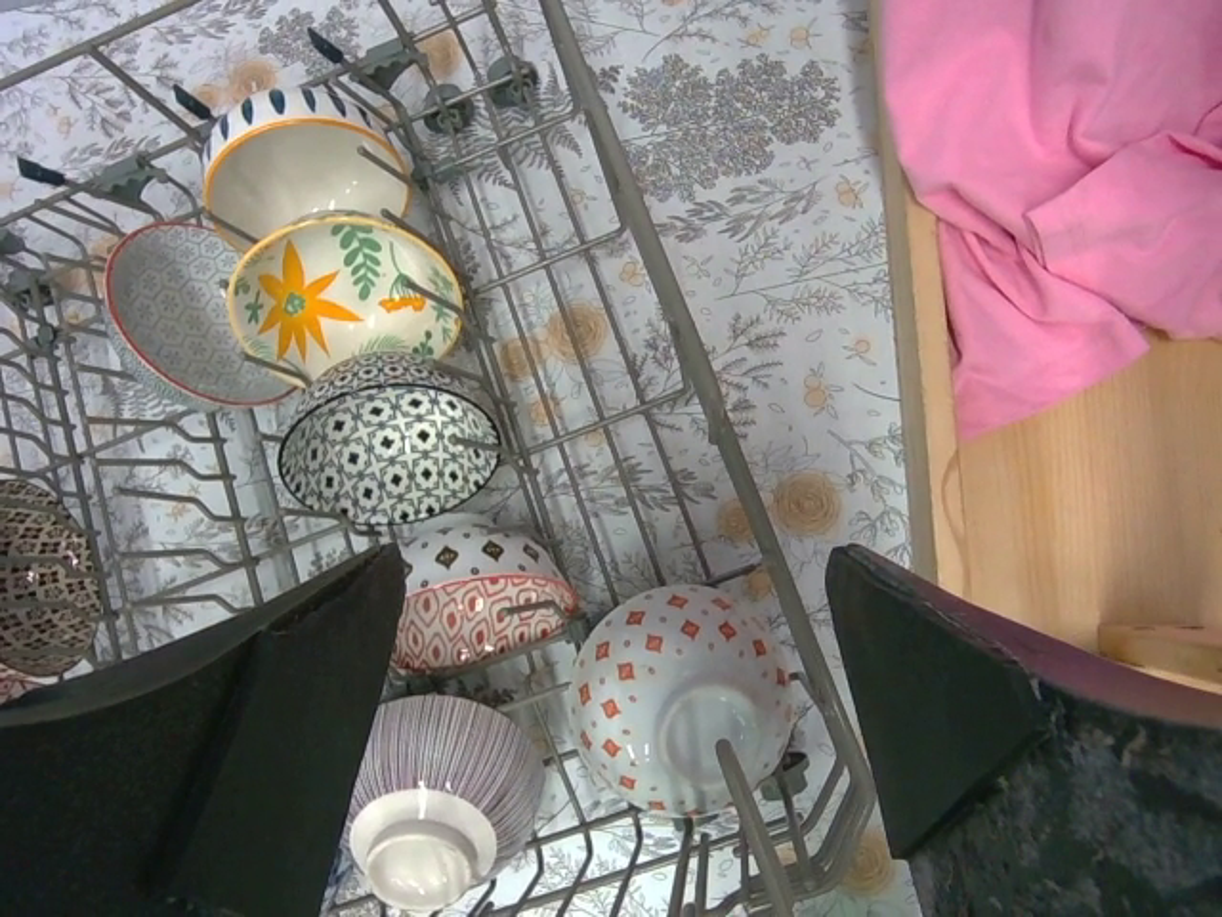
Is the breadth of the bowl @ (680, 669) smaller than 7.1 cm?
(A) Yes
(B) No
(B)
